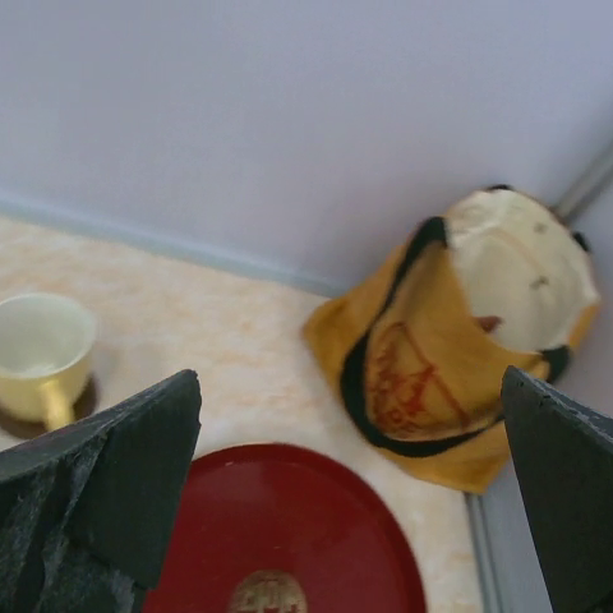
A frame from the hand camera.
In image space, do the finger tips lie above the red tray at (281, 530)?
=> Yes.
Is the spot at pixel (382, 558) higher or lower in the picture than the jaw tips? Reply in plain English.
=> The spot at pixel (382, 558) is lower in the picture.
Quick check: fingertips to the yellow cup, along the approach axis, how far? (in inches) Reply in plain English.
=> Something like 7.2 inches.
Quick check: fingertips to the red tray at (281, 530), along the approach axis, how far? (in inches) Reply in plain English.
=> Something like 2.7 inches.
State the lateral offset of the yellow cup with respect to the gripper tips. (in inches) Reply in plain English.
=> Best guess: 11.6 inches to the left.
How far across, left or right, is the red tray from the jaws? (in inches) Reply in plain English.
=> Looks like 3.1 inches to the left.
